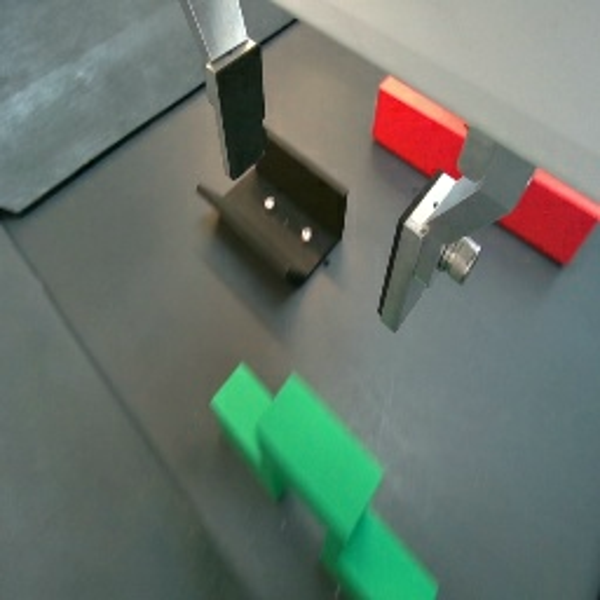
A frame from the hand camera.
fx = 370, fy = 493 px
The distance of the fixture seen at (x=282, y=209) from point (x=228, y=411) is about 19.1 cm.
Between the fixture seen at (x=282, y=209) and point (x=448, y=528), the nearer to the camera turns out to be point (x=448, y=528).
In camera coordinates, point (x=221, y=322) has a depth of 33.4 cm.
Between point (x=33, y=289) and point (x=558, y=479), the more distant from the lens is point (x=33, y=289).
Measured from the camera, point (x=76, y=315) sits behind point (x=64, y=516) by 13.0 cm.
